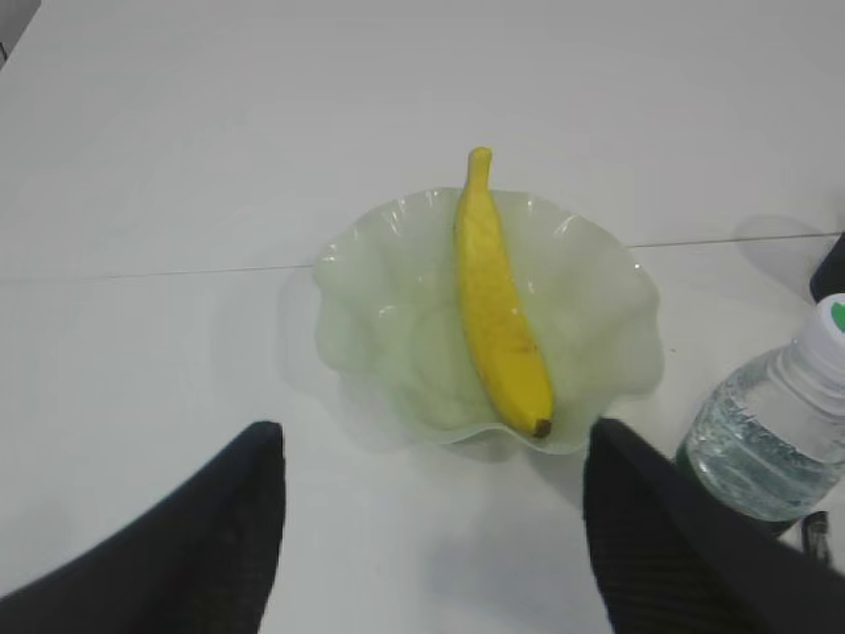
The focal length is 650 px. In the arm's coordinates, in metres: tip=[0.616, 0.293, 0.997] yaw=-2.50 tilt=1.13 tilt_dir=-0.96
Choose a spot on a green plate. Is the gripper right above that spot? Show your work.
Green plate: at (609, 303)
Going straight down, the gripper lands: below the image
Error right in the image ~ 0.134 m
Error up in the image ~ 0.233 m
Image right, in the arm's axes = (cos(yaw), sin(yaw)) = (cos(-2.50), sin(-2.50)) = (-0.801, -0.598)
Image up, in the arm's axes = (-sin(yaw), cos(yaw)) = (0.598, -0.801)
Move = error right * image right + error up * image up = 0.134 * (-0.801, -0.598) + 0.233 * (0.598, -0.801) = (0.032, -0.267) m
New position = tip + move = (0.616, 0.293) + (0.032, -0.267) = (0.648, 0.026) m
Distance to move = sqrt(0.032**2 + (-0.267)**2) = 0.269 m
Lined up (within 0.02 m)? 0.269 >= 0.02, so no
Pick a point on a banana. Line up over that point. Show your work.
Banana: at (499, 303)
Going straight down, the gripper lands: below the image
Error right in the image ~ 0.060 m
Error up in the image ~ 0.230 m
Image right, in the arm's axes = (cos(yaw), sin(yaw)) = (cos(-2.50), sin(-2.50)) = (-0.801, -0.598)
Image up, in the arm's axes = (-sin(yaw), cos(yaw)) = (0.598, -0.801)
Move = error right * image right + error up * image up = 0.060 * (-0.801, -0.598) + 0.230 * (0.598, -0.801) = (0.089, -0.220) m
New position = tip + move = (0.616, 0.293) + (0.089, -0.220) = (0.705, 0.073) m
Distance to move = sqrt(0.089**2 + (-0.220)**2) = 0.237 m
Already lined up (within 0.02 m)? 0.237 >= 0.02, so no
